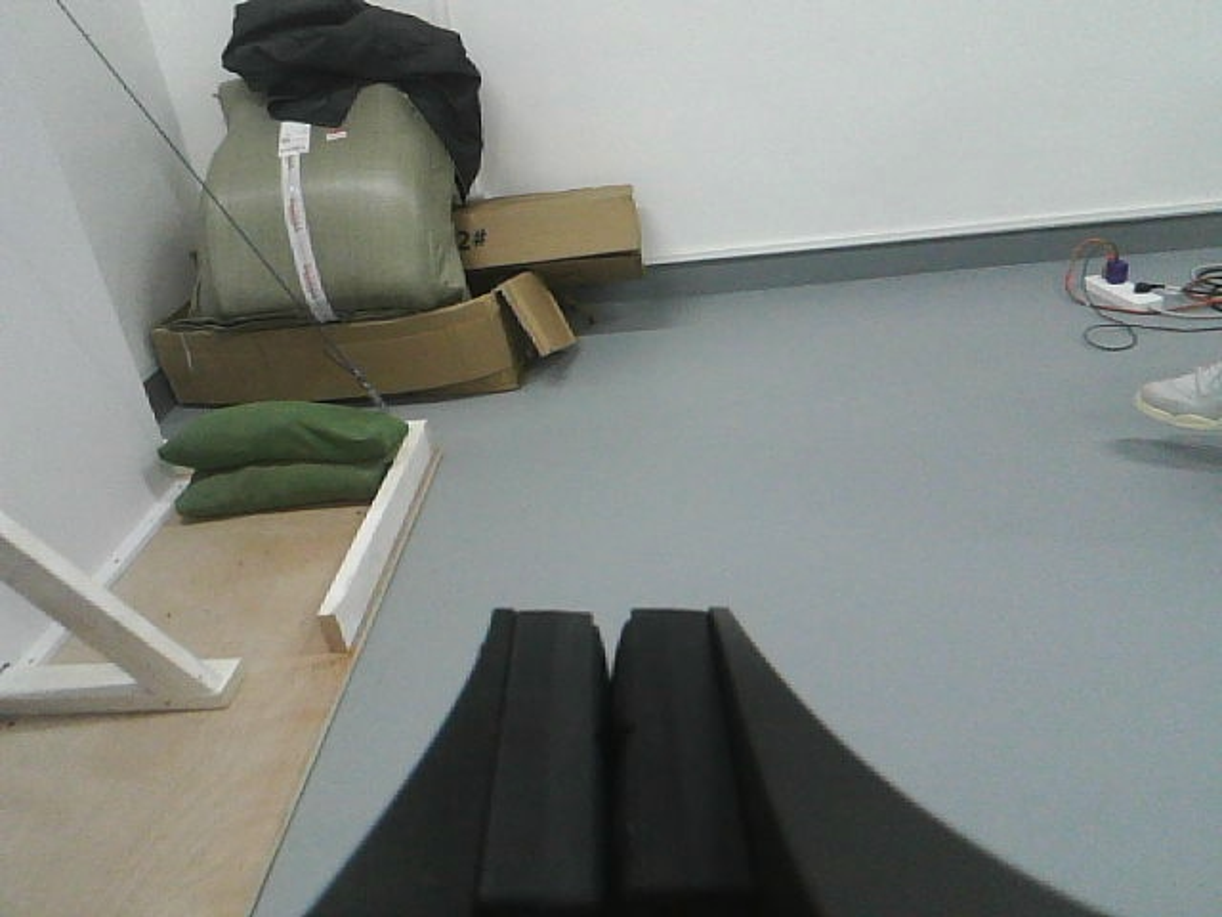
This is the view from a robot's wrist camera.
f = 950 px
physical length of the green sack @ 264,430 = 0.5 m
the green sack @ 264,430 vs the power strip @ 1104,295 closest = The green sack
